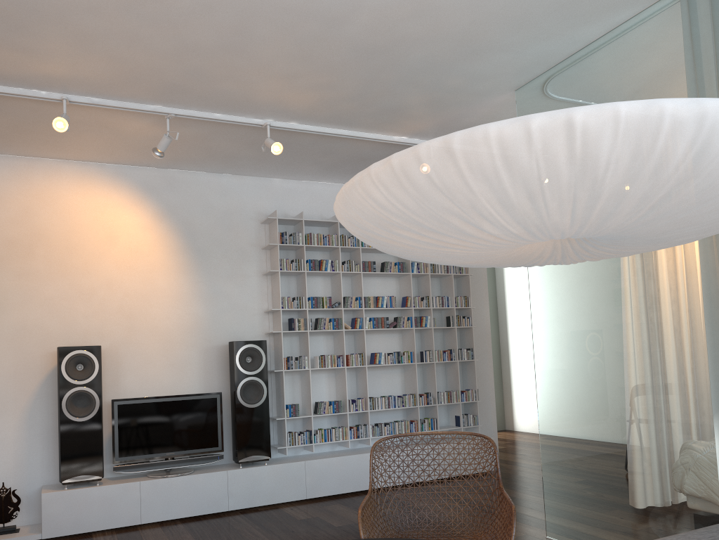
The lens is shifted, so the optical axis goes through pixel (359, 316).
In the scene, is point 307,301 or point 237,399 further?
point 307,301

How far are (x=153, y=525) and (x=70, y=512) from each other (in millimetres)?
574

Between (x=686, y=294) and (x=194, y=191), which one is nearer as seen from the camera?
(x=686, y=294)

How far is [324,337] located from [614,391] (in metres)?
2.89

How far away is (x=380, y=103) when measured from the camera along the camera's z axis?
406 cm

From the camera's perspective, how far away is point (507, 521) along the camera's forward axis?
2.88 metres

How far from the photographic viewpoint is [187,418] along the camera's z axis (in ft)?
16.0

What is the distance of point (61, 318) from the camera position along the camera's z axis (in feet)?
15.5

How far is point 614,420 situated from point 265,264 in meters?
3.23

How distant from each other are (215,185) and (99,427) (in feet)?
7.20

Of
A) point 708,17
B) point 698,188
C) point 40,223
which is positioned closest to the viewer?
point 698,188

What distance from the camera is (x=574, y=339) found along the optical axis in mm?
3538

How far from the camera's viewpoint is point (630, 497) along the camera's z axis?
3.20m

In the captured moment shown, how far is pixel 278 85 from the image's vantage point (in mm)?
3719

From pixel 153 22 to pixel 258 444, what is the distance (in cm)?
314

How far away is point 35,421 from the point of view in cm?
458

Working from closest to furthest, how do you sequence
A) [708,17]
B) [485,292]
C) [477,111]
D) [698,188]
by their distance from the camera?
[698,188] → [708,17] → [477,111] → [485,292]

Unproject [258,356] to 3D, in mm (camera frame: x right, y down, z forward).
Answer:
(-817, 324, 5033)

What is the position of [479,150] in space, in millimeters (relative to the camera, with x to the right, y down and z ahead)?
(277, -381, 1429)

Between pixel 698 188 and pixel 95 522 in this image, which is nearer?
pixel 698 188

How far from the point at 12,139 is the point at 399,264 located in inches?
128

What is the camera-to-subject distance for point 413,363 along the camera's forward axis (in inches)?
227

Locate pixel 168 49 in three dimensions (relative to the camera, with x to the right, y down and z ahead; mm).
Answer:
(-995, -1392, 3240)
